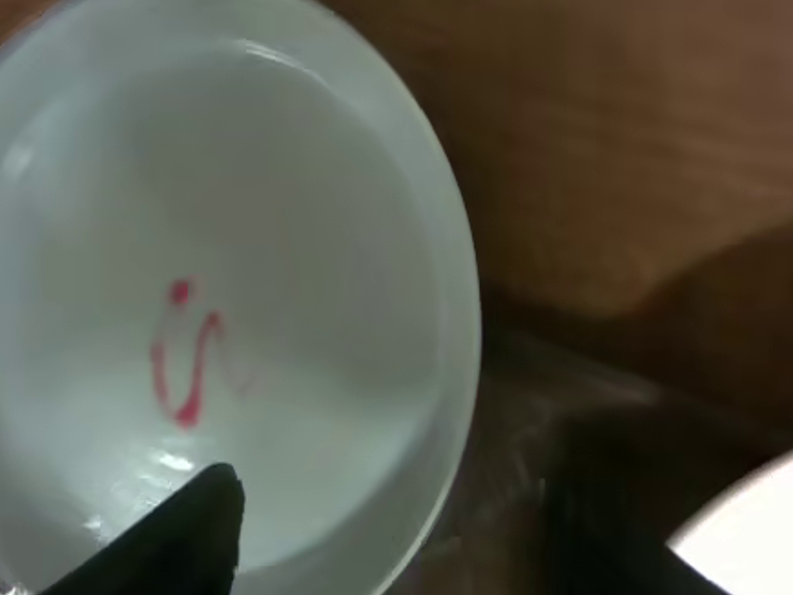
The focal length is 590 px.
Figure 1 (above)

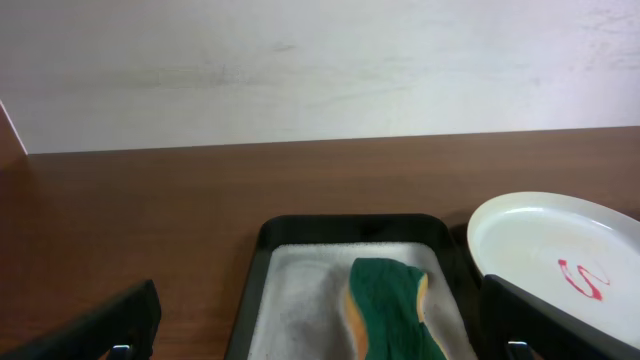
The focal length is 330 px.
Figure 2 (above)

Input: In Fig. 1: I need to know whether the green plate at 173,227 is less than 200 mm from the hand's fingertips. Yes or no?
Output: Yes.
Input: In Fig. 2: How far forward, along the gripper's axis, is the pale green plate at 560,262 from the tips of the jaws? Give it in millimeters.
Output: 177
